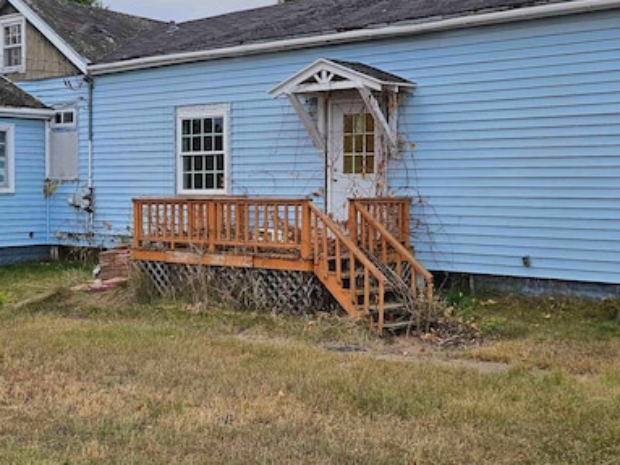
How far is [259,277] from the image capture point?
34.1ft

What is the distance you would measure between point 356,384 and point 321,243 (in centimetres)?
339

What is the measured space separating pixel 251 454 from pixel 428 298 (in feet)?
15.7

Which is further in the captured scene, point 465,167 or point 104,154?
point 104,154

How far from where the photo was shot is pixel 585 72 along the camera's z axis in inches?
399

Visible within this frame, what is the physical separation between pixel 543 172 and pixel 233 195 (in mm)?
4868

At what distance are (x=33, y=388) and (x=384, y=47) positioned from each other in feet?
23.7

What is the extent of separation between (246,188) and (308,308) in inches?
143

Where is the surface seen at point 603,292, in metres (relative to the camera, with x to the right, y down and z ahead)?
(3.34, 0.68, 10.18)

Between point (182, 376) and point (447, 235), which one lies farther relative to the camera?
point (447, 235)

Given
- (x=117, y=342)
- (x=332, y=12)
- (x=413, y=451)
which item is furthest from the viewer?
(x=332, y=12)

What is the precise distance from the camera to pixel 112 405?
6.00 metres

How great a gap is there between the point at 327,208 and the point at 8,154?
20.6 feet

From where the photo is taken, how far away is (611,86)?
996 cm

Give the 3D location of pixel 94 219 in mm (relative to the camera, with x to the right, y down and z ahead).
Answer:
(-3872, -229, 15068)

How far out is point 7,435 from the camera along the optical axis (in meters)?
5.33

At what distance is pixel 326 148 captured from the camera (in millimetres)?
12275

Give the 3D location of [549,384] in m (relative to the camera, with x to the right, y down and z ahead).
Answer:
(1.83, 1.17, 6.84)

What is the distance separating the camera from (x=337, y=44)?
12.2m

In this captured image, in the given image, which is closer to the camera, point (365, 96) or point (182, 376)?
point (182, 376)

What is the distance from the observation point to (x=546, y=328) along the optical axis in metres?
9.43

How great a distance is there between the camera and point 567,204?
407 inches

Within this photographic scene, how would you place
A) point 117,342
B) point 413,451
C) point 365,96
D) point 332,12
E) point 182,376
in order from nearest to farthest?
1. point 413,451
2. point 182,376
3. point 117,342
4. point 365,96
5. point 332,12
